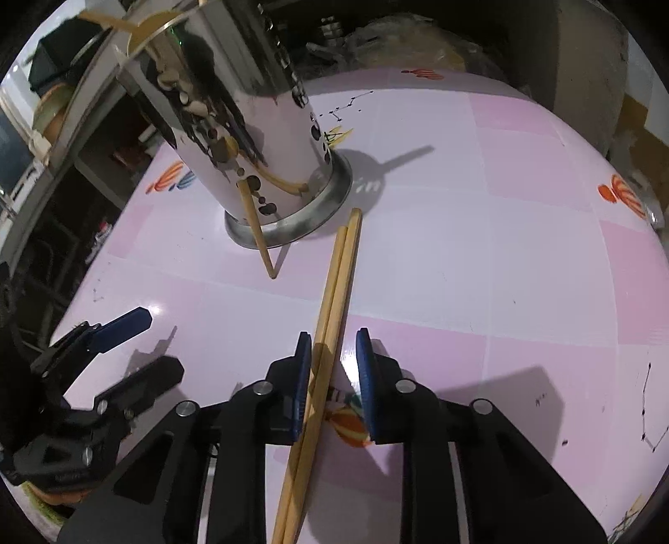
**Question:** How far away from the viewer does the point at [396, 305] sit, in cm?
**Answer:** About 14.3 cm from the camera.

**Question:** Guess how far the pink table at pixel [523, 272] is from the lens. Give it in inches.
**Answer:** 4.9 in or so.

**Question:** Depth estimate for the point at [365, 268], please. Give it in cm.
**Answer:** Maybe 16.0 cm.

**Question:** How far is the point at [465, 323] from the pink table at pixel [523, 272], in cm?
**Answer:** Around 5.2 cm.

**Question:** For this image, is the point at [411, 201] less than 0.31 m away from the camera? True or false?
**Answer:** True.

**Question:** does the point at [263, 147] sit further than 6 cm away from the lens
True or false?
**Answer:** True.

